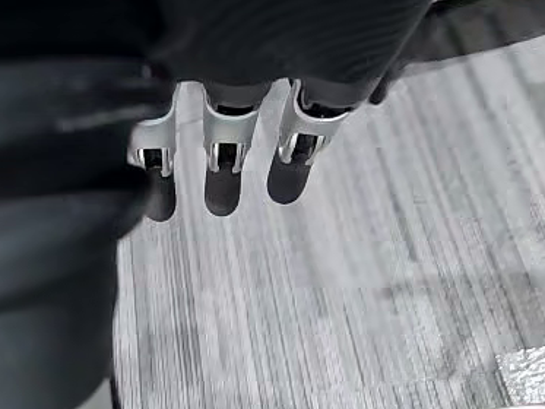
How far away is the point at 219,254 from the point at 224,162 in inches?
19.28

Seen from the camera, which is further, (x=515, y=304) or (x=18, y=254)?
(x=515, y=304)

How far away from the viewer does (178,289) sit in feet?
2.060

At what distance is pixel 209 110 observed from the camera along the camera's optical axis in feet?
0.441

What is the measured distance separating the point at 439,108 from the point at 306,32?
0.602m

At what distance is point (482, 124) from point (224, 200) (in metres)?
0.522

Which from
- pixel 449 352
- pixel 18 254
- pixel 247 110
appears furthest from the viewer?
pixel 449 352

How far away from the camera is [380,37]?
0.081m

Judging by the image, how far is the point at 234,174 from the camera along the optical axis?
0.533 feet

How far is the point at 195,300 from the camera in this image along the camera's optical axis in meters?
0.616

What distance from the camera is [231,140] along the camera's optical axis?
144mm

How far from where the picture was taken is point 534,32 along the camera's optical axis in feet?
2.104

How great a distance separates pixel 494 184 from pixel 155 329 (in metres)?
0.474

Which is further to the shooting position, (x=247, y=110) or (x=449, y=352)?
(x=449, y=352)

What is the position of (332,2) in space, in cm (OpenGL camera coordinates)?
(0.8, 2.9, -6.7)

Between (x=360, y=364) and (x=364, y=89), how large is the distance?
1.590 ft

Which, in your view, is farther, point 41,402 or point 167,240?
point 167,240

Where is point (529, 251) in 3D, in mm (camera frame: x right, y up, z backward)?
(282, -55, -550)

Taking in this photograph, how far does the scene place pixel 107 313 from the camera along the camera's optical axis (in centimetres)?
6.2

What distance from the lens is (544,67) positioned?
622mm

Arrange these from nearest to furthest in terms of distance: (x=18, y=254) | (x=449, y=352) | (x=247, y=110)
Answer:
(x=18, y=254), (x=247, y=110), (x=449, y=352)

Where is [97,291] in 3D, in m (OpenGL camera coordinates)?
(-0.024, -0.012, -0.057)
